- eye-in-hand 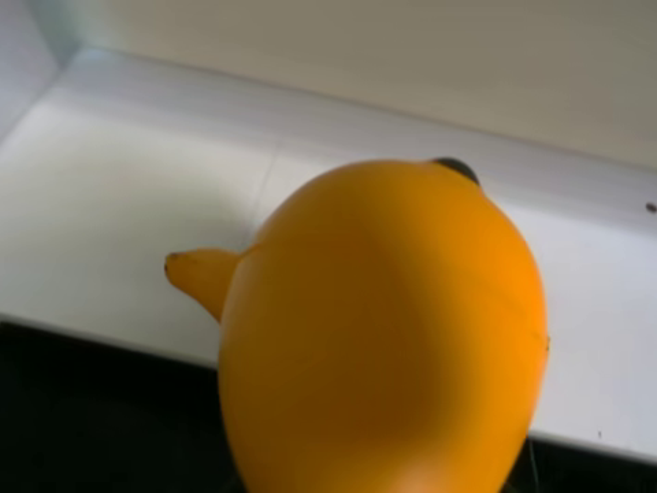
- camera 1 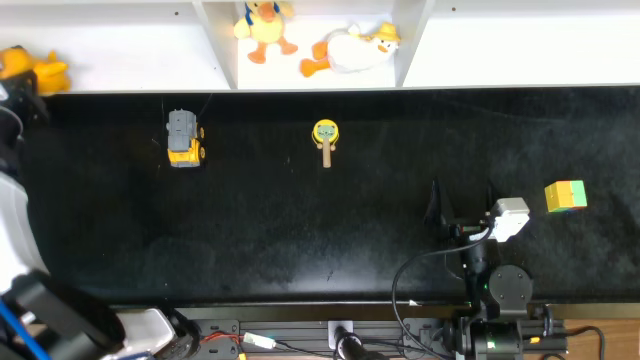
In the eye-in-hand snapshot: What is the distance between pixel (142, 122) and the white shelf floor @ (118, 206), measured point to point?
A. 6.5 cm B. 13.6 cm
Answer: A.
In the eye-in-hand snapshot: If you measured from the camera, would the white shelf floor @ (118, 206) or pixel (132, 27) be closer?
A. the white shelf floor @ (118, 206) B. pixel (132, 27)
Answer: A.
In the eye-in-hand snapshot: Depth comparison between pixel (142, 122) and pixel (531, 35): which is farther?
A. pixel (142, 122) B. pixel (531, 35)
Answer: A.
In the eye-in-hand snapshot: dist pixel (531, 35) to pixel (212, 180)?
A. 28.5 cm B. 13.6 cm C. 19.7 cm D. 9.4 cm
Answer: C.
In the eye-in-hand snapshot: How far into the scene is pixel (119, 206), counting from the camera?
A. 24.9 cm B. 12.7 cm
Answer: A.
